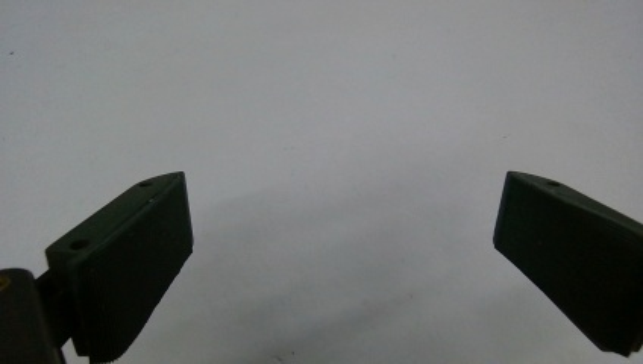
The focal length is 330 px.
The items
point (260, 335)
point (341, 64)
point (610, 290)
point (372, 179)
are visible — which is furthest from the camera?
point (341, 64)

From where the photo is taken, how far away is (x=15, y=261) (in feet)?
0.393

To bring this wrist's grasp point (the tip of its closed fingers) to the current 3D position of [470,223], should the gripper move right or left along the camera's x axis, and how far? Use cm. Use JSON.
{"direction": "right", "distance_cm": 4.9}

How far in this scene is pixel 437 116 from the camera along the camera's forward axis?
15.8 cm

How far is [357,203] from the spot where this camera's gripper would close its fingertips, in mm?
24

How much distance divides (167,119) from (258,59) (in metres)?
0.057

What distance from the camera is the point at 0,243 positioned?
123 mm

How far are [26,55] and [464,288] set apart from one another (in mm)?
240

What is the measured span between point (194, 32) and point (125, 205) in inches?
5.85

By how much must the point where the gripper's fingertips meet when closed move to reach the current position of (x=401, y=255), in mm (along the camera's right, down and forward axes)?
(20, 26, 12)

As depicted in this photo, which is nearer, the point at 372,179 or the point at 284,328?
the point at 284,328

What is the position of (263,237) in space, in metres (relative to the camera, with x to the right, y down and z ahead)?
(-0.022, 0.021, 0.126)

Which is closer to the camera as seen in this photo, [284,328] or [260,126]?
[284,328]

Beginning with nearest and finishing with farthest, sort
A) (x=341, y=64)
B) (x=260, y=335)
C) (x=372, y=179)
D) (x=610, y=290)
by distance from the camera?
(x=610, y=290) → (x=260, y=335) → (x=372, y=179) → (x=341, y=64)

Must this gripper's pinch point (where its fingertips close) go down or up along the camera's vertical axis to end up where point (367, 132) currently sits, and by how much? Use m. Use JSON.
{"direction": "up", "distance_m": 0.025}

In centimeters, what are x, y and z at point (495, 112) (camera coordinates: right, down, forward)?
(8.5, -3.4, 16.0)

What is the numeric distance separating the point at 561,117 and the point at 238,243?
163 mm

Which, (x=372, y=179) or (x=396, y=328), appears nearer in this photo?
(x=396, y=328)

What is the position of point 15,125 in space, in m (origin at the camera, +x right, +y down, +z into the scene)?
(-0.140, -0.026, 0.150)

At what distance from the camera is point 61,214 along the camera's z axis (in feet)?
0.422

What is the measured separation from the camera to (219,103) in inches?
6.28

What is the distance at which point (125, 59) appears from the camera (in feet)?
0.569

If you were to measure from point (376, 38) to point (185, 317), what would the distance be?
0.167m

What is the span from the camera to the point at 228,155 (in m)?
0.144

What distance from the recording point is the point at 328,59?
0.177 m

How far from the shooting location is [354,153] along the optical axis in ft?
0.479

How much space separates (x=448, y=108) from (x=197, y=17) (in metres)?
0.152
